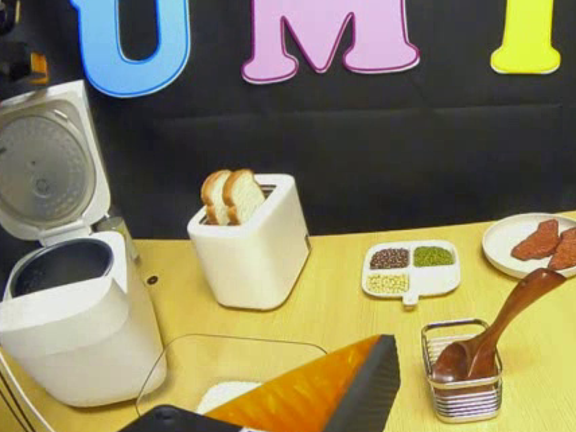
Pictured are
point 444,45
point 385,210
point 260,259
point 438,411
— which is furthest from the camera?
point 385,210

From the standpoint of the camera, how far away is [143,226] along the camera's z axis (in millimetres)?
1061

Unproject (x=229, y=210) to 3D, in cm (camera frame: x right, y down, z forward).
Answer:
(-9.0, -0.6, 65.5)

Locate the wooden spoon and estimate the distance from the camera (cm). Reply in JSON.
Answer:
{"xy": [498, 329], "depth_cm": 37.5}

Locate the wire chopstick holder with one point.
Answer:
(463, 389)

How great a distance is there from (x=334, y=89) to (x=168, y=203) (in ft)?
1.628

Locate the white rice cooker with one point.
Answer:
(74, 315)

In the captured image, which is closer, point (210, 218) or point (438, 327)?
point (438, 327)

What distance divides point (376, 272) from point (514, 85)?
1.716 feet

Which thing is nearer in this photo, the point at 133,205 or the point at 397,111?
the point at 397,111

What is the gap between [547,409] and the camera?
0.375 metres

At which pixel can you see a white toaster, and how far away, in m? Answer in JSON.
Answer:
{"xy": [252, 241], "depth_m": 0.628}

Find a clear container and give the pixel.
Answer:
[216,369]

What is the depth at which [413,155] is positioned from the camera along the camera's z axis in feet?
2.842

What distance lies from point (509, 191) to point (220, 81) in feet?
2.281

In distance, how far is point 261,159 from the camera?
92.9cm

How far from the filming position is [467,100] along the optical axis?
0.795 meters

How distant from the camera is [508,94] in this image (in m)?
0.773

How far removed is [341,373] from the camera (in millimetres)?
130

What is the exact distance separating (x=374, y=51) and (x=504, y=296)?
571 millimetres

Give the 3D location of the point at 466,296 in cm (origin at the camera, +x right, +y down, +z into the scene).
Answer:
(25.4, 14.2, 59.7)

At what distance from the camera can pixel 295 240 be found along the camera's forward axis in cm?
74.8
